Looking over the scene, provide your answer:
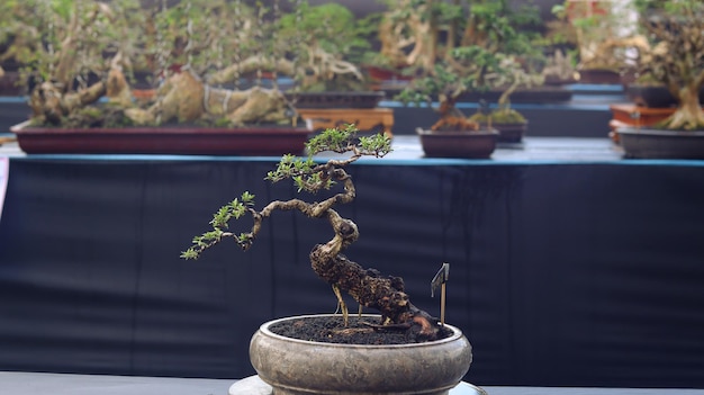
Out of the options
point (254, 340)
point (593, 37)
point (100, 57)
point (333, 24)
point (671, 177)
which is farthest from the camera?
point (593, 37)

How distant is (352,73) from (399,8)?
49.9 inches

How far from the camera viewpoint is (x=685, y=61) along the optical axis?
3.93m

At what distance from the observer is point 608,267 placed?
3.20 meters

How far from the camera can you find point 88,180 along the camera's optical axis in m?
3.28

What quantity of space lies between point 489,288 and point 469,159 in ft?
2.31

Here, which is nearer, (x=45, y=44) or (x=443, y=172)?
(x=443, y=172)

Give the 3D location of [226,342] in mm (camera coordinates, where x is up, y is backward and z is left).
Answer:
(-480, -3250, 415)

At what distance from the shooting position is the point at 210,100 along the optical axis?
3959 mm

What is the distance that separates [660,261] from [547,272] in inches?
14.5

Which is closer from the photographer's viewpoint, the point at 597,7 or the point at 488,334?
the point at 488,334

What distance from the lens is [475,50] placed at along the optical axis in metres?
4.44

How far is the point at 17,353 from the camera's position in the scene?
3.31 m

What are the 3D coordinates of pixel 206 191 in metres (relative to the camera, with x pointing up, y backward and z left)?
(0.02, -3.25, 0.48)

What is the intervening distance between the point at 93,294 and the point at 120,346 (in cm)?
19

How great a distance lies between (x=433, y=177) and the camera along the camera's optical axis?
325 cm

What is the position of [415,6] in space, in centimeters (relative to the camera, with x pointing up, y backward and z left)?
(108, -556, -36)

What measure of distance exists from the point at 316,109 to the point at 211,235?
132 inches

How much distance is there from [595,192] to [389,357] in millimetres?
1519

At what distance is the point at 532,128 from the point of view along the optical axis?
6.21 meters

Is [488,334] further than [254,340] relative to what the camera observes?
Yes

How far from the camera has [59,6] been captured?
5383mm

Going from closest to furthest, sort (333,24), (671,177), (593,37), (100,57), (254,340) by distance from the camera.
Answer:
(254,340), (671,177), (100,57), (333,24), (593,37)
